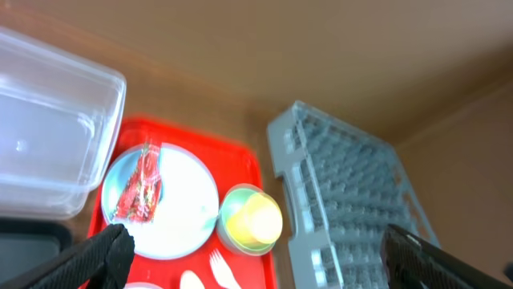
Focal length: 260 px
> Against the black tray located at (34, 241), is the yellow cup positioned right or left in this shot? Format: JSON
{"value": "right"}
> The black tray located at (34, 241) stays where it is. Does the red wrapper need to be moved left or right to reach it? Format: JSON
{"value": "left"}
